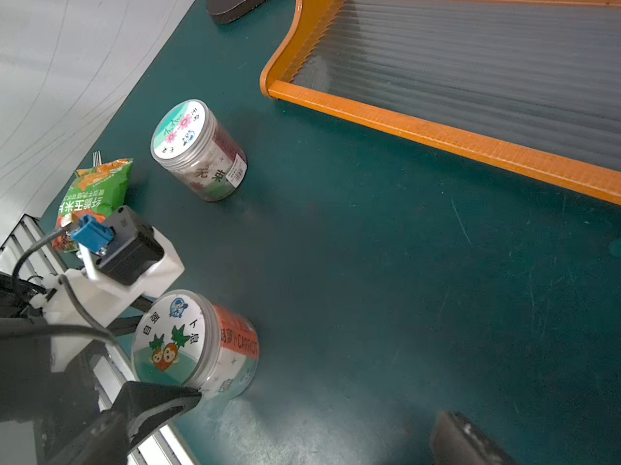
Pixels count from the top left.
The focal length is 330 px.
[INFO] breadth of the jar seen at (194, 148): 7.7 cm
[INFO] the jar seen at (194, 148) z distance from camera: 36.1 cm
[INFO] camera range to the snack packet seen at (97, 189): 49.7 cm
[INFO] d(the jar seen at (194, 148), the snack packet seen at (97, 189)): 22.8 cm
